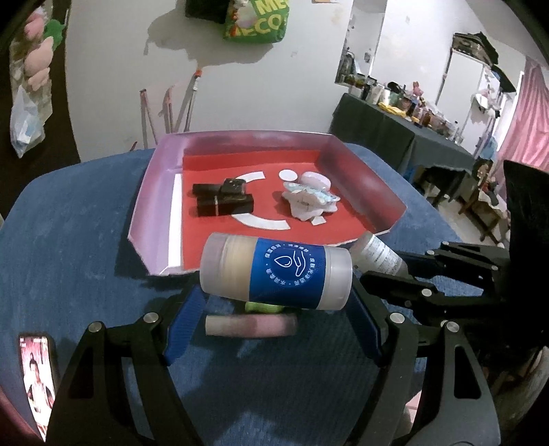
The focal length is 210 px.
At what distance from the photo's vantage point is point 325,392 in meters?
0.14

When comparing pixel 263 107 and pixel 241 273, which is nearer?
pixel 241 273

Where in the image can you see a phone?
[35,376]

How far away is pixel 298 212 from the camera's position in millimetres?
289

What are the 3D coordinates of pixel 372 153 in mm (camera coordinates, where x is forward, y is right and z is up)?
(542, 289, 189)

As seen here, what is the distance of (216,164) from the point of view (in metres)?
0.34

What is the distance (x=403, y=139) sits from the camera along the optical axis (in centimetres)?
88.8

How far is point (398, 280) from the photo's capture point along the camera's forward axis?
0.11 metres

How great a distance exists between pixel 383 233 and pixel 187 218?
9.95 inches

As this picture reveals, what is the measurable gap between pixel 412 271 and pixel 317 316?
0.339ft

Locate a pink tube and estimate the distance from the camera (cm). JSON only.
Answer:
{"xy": [250, 326], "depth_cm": 16.2}

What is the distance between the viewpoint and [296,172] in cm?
37.4

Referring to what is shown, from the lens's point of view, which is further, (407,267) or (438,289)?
(438,289)

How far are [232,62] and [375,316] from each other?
4.240 ft

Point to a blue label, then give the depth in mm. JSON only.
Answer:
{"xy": [276, 271], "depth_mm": 95}

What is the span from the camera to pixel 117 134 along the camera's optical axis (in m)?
0.98

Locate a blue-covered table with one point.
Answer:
(69, 223)

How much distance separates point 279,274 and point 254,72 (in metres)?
1.28

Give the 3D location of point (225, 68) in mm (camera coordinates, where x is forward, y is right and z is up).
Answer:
(953, -265, 850)

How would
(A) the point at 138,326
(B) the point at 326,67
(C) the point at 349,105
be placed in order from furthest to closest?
(C) the point at 349,105 > (B) the point at 326,67 > (A) the point at 138,326

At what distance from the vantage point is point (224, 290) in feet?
0.32
